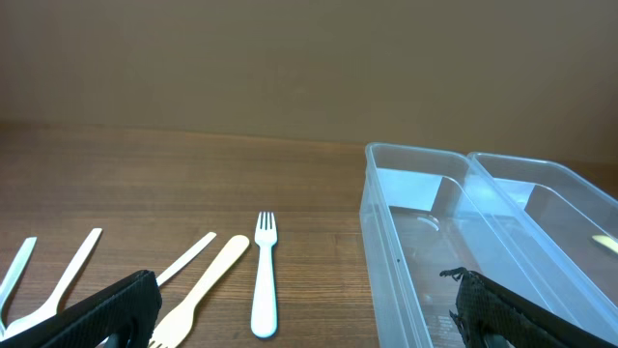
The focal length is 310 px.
From where the picture was taken, the white fork at (265, 300) is about 28.7 cm away.
Seen from the wrist camera, the white fork at (265, 300) is offset from the fingertips by 4.1 cm to the left.
